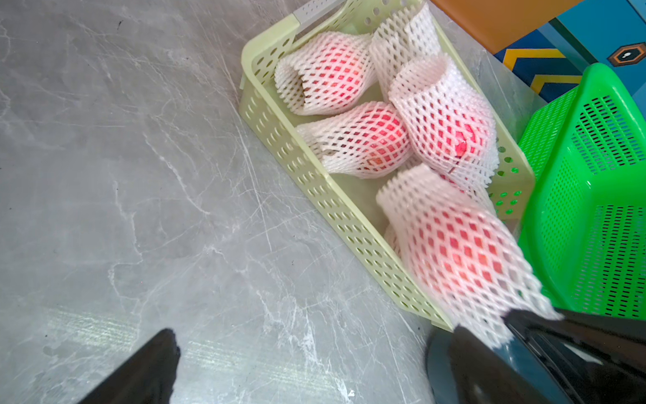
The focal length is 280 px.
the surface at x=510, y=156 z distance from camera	32.9 cm
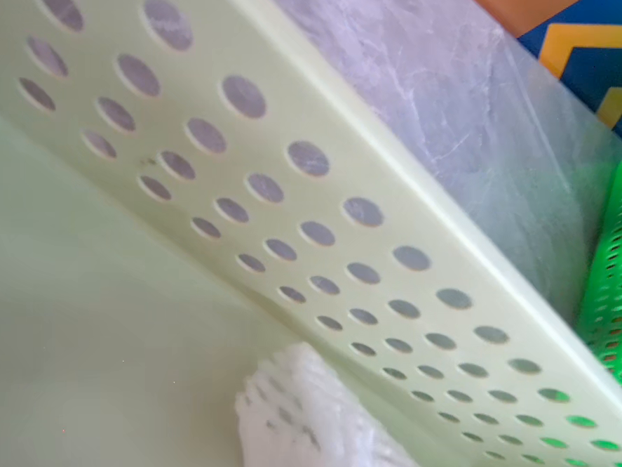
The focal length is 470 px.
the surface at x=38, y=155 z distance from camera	12.5 cm
